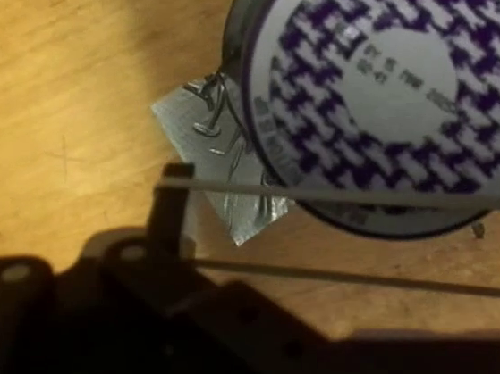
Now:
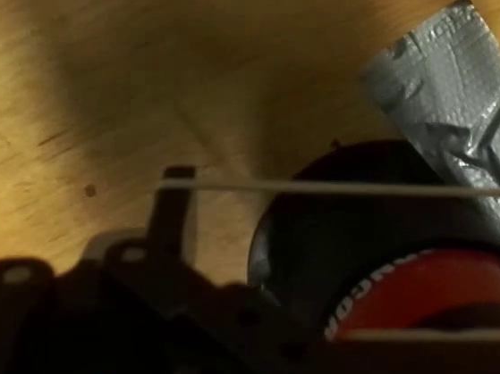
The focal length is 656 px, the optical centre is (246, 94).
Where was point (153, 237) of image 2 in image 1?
on the gripper
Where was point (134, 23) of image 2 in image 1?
out of view
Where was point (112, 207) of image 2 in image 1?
out of view
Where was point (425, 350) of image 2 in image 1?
on the gripper
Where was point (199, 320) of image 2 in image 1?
on the gripper
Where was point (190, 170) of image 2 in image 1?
on the gripper
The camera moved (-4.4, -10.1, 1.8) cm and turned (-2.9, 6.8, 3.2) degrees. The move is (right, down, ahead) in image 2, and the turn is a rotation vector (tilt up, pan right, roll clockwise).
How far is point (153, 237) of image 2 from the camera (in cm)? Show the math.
Same point in image 1: it moves with the camera, so can't triangulate
Depth by eye: about 12.3 cm
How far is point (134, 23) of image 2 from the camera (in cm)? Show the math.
Same point in image 1: out of view, so can't triangulate
Depth by eye: about 23.3 cm
